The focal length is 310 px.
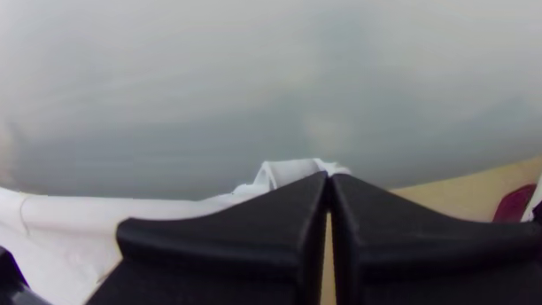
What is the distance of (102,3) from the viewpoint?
11.44 inches

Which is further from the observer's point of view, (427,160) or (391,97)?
(427,160)

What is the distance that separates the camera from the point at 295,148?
0.428 meters

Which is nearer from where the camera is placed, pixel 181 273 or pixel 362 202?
pixel 181 273

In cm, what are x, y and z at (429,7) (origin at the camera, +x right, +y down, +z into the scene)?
(16.1, -14.8, 25.8)

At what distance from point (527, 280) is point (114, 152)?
1.803 feet

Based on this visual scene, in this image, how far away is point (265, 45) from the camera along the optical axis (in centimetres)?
31.7

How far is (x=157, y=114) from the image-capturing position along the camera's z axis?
40.8 centimetres

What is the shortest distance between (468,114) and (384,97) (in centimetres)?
13.7

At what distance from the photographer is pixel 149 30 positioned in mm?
314

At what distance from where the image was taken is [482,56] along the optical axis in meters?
0.290

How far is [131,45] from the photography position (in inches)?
12.99

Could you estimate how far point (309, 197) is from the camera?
0.075 metres

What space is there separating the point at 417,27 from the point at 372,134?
163mm

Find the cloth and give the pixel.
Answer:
[110,209]

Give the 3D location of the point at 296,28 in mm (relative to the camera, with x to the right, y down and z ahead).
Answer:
(24, -128, 297)

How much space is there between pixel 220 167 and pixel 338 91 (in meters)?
0.223

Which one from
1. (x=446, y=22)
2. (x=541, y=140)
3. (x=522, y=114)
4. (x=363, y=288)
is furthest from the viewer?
(x=541, y=140)
